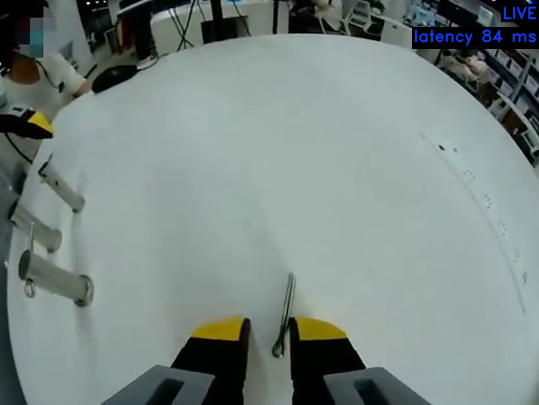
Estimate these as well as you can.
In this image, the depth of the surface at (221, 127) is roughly two hundred fifteen millimetres.
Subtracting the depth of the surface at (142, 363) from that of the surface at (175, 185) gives seventy-eight millimetres.
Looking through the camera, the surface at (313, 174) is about one hundred eighty-two millimetres away.
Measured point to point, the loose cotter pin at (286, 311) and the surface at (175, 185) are one hundred thirty-three millimetres apart.
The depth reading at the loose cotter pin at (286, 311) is one hundred twenty-one millimetres.
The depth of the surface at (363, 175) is one hundred eighty-four millimetres.
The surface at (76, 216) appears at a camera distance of one hundred fifty-five millimetres.
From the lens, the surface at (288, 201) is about one hundred sixty-six millimetres away.
